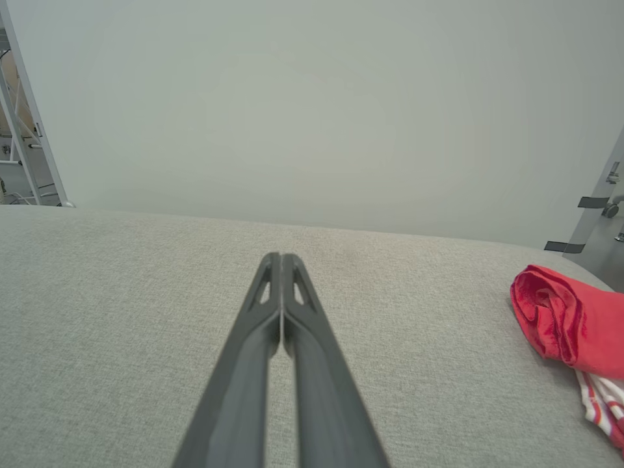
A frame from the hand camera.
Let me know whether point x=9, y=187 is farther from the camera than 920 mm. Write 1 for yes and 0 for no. 1
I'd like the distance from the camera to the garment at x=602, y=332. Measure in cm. 28.6 cm
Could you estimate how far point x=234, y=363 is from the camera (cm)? 6.4 cm
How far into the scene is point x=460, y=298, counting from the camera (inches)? 14.0 in
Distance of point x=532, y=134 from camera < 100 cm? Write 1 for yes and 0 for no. 1
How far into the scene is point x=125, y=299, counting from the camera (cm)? 29.9 cm
